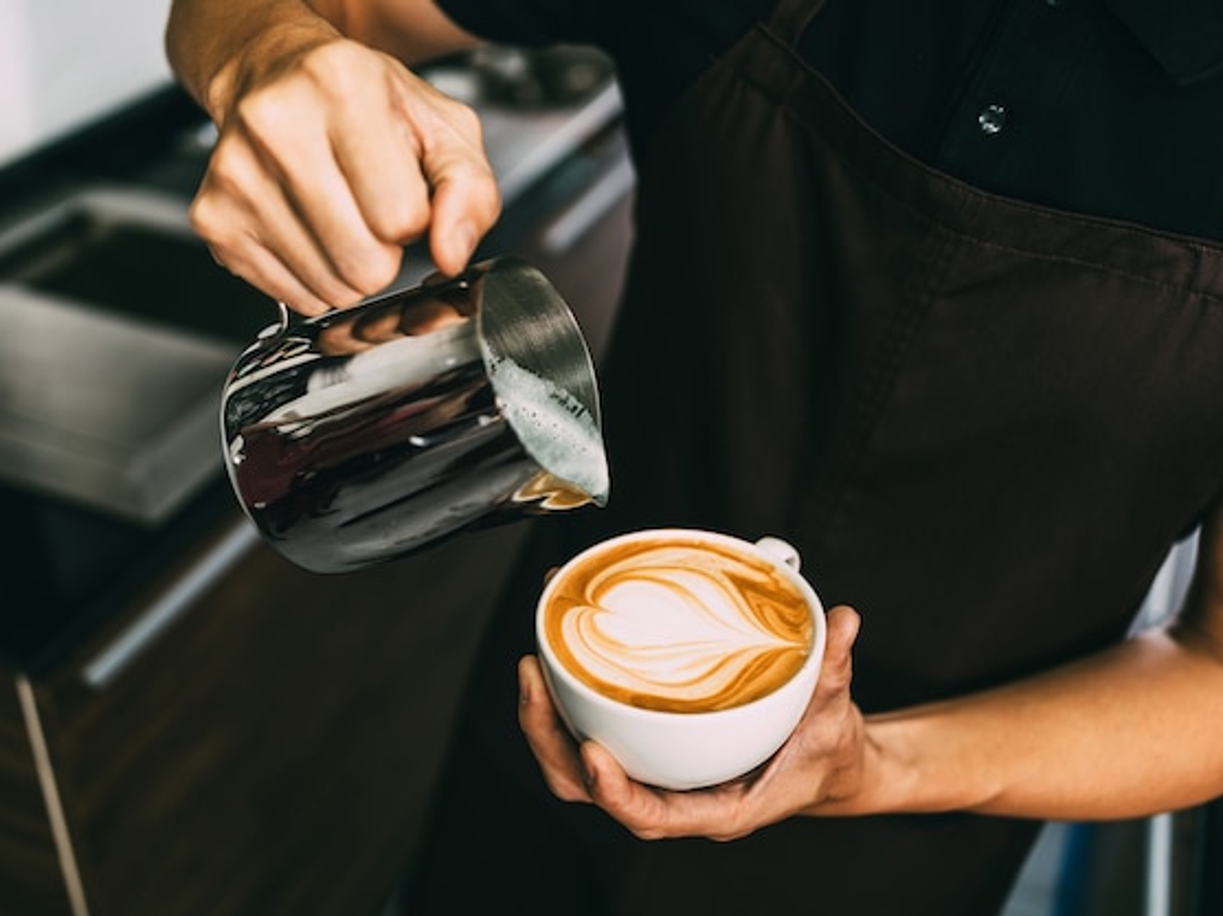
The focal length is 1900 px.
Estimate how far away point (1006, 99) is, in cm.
74.4
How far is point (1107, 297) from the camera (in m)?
0.738
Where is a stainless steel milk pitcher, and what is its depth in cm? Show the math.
Position in the image: (416, 418)
Edge pixels: (227, 466), (591, 370)
Apparent size = √((591 - 227)² + (466 - 370)²) = 376 px
True size ≈ 12.7 cm
Depth = focal length × true size / apparent size = 1900 × 12.7 / 376 = 64.2 cm
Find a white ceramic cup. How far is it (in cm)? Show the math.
Position in the image: (688, 730)
Edge pixels: (571, 732), (822, 649)
Apparent size = √((822 - 571)² + (732 - 649)²) = 264 px
True size ≈ 9.2 cm
Depth = focal length × true size / apparent size = 1900 × 9.2 / 264 = 66.2 cm
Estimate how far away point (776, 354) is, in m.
0.835
